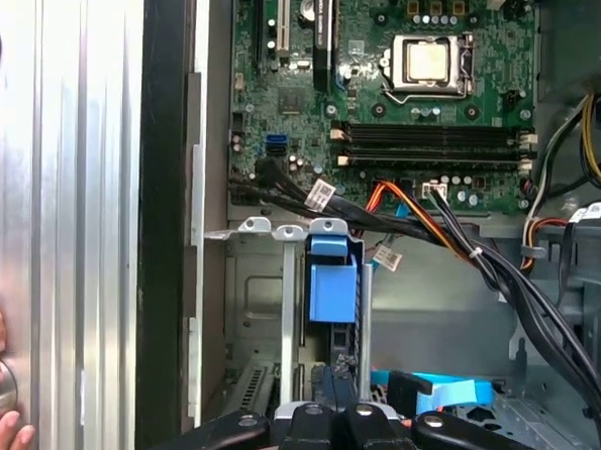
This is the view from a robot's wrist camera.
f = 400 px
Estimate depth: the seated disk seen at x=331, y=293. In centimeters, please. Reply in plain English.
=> Its depth is about 18.4 centimetres.
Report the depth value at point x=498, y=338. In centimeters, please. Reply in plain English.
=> About 33.6 centimetres.
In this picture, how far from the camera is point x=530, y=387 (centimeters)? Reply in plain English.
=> Estimated at 31.7 centimetres.
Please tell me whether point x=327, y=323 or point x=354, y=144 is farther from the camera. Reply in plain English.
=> I'd go with point x=354, y=144.
